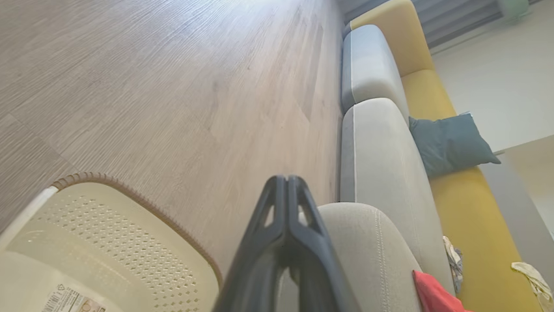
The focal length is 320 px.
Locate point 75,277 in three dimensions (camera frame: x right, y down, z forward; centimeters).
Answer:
(-28.2, 17.1, 46.1)

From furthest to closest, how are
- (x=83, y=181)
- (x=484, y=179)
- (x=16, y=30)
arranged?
(x=484, y=179) > (x=16, y=30) > (x=83, y=181)

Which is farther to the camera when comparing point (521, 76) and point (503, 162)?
point (521, 76)

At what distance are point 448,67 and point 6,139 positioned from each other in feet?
11.562

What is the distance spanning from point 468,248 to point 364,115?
0.837 metres

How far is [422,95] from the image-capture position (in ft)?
8.087

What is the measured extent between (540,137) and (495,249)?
3.816ft

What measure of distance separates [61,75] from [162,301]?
41.0cm

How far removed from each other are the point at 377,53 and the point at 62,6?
1.975 metres

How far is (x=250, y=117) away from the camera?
3.384ft

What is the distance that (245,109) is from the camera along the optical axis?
3.363 ft

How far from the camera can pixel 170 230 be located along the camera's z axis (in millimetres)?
452

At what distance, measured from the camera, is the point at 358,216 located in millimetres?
719

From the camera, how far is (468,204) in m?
1.658

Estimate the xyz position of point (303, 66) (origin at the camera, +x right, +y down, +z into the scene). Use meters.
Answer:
(0.133, -0.461, 1.634)

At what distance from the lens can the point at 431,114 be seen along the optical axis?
2246 mm

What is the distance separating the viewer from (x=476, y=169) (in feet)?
6.051

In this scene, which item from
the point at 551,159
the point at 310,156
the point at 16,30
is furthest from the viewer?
the point at 551,159

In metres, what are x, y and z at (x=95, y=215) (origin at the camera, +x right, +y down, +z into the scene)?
(-0.238, 0.077, 0.431)

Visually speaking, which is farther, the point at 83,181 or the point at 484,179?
the point at 484,179

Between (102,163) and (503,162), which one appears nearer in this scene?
(102,163)

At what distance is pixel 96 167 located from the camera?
0.545m

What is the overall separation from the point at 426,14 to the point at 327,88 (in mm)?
2208
